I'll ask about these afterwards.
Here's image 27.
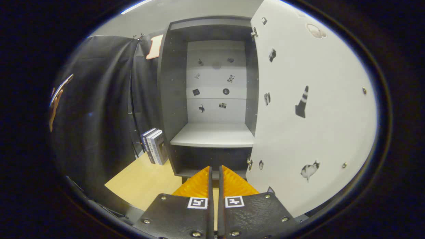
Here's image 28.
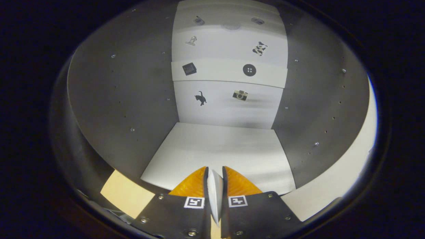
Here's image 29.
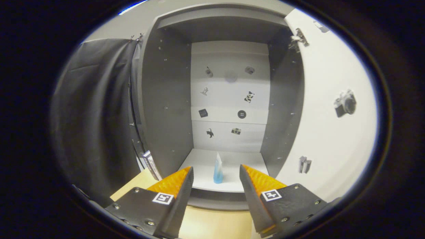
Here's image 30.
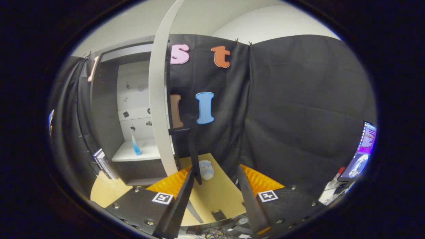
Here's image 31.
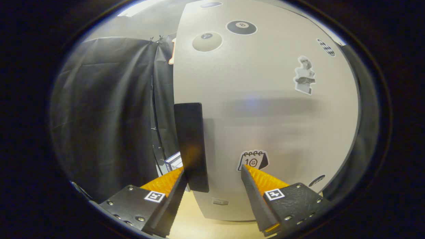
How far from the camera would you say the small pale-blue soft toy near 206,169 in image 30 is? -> 70.7 centimeters.
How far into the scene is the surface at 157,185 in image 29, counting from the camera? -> 8.5 centimeters.
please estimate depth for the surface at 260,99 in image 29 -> 44.7 centimeters.
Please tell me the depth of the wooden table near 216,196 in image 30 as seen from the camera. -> 50.4 centimeters.
